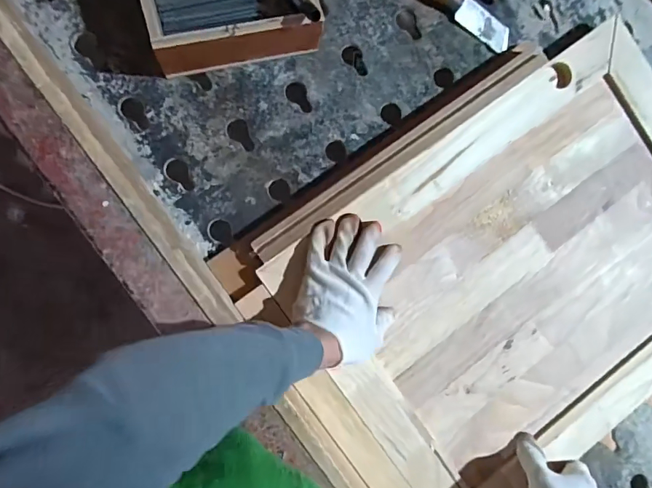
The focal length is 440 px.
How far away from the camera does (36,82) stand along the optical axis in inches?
15.25

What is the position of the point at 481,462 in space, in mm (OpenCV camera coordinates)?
(196, 276, 540)

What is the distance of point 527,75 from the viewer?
0.558 m

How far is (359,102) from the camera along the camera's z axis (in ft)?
1.837

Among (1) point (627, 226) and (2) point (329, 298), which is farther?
(1) point (627, 226)

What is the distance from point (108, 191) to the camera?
397mm

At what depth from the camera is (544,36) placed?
0.595 meters

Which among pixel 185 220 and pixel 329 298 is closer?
pixel 329 298

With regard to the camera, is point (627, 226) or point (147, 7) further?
point (627, 226)

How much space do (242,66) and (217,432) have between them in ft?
1.390

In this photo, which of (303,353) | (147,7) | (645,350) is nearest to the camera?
(303,353)

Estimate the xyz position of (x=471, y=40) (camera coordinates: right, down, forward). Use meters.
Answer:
(0.189, -0.265, 0.580)

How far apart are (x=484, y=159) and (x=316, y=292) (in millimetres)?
274

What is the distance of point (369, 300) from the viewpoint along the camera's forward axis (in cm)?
47.9

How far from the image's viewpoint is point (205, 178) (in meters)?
0.529

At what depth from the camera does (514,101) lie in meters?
0.557

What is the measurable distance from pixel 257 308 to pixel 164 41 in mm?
300

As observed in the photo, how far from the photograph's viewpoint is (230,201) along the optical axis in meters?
0.533

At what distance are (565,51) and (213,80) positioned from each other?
449 millimetres

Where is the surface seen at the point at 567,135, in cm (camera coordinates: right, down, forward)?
(31.3, -13.9, 57.1)

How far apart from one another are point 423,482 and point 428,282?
0.806 feet

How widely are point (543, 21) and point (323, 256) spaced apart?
17.24 inches

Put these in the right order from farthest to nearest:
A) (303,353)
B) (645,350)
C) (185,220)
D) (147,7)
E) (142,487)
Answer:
(645,350)
(185,220)
(147,7)
(303,353)
(142,487)
